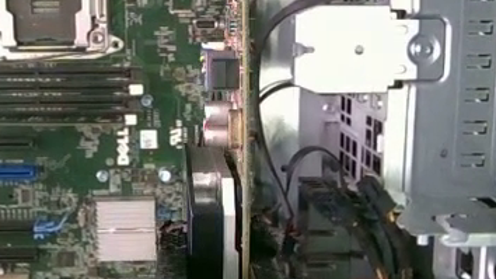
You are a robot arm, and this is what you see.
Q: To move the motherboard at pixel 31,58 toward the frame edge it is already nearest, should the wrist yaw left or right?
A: right
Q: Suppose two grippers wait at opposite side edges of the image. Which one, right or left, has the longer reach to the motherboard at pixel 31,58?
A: right
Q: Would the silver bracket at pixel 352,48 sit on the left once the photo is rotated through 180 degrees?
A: yes
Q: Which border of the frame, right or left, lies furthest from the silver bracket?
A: left
